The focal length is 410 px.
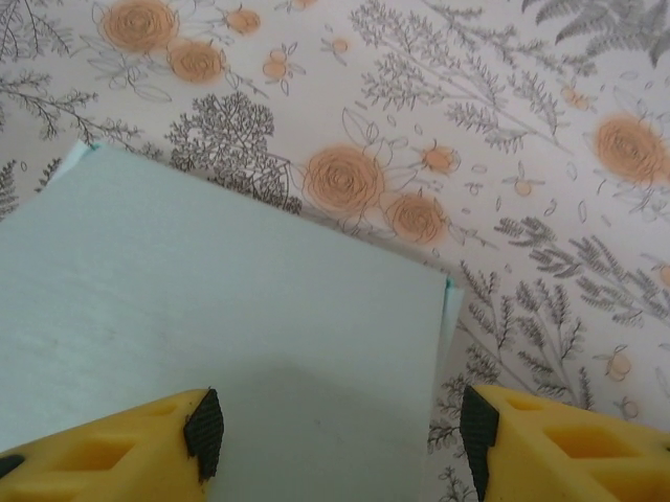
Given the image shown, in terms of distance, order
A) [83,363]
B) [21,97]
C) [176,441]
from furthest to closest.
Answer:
[21,97] > [83,363] > [176,441]

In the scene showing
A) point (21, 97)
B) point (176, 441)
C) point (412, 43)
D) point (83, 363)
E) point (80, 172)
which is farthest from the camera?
point (412, 43)

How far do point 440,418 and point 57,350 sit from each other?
5.80 inches

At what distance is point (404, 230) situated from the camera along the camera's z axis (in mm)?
205

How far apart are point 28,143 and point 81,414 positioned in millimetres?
150

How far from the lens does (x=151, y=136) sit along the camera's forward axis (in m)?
0.206

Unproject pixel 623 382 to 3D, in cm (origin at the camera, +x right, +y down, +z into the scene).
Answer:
(13.6, 6.3, 19.2)

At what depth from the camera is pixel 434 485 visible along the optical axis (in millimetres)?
169

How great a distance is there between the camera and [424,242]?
20.4 cm

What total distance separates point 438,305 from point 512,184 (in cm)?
10.6

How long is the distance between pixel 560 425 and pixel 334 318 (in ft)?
0.273

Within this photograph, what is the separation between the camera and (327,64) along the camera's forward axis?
234mm

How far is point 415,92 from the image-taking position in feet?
0.769

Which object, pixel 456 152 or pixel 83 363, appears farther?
pixel 456 152

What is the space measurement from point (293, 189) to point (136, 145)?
0.268 feet

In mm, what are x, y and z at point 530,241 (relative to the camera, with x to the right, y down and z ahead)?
(100, -5, 211)

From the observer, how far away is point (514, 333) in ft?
0.638

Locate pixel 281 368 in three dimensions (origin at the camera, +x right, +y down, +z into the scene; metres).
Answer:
(-0.018, 0.038, 0.132)

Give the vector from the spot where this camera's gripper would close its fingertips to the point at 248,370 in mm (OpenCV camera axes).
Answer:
(-30, 3, 37)

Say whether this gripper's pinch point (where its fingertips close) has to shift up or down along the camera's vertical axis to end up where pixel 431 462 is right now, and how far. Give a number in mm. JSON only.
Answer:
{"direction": "down", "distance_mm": 54}

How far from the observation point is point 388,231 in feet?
0.669

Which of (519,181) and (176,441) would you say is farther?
(519,181)

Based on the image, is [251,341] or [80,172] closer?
[251,341]

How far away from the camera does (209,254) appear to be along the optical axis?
0.476 ft

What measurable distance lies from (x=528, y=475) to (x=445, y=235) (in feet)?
0.495

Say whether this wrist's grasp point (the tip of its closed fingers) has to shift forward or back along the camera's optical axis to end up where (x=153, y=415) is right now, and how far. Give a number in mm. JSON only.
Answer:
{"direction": "back", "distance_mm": 17}

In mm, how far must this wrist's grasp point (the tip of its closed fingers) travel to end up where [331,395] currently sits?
40
